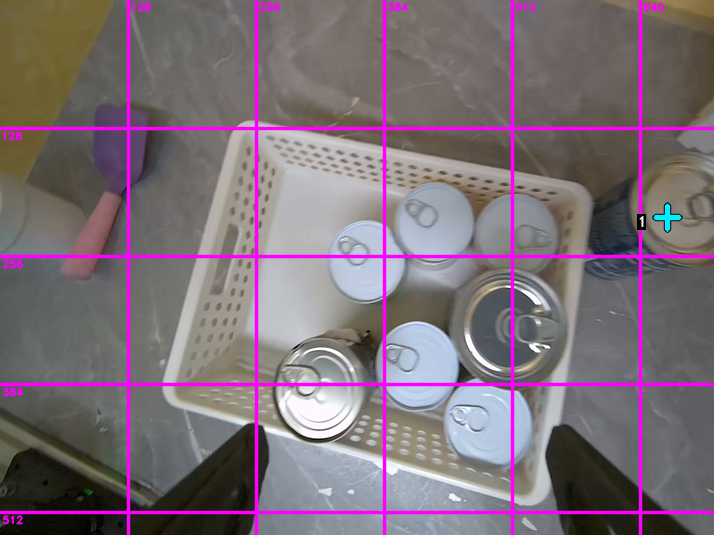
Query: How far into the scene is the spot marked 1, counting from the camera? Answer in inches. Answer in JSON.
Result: {"estimate_in": 9.1}
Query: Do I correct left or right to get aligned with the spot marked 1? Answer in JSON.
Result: {"estimate": "right"}
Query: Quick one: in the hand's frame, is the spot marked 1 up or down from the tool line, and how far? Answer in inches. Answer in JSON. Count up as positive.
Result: {"up_in": 0.7}
